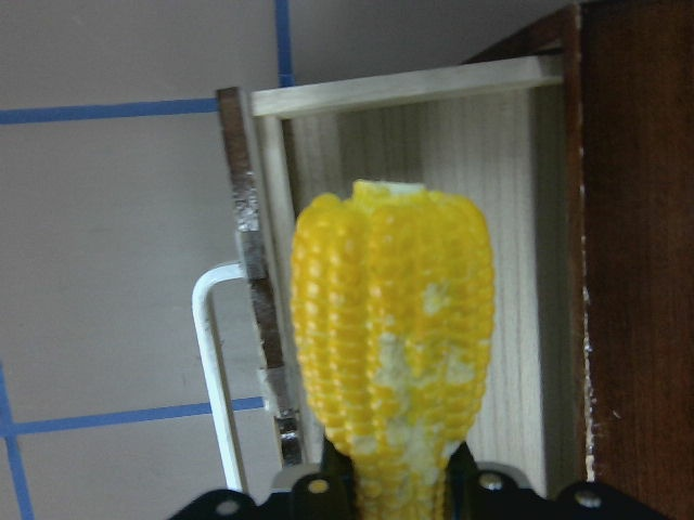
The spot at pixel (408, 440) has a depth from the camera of 12.0 centimeters.
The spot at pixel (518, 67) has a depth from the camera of 20.9 centimeters.
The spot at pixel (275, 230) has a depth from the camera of 21.4 centimeters.
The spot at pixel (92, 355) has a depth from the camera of 42.3 centimeters.
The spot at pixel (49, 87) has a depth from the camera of 36.9 centimeters.
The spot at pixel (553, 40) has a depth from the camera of 20.6 centimeters.
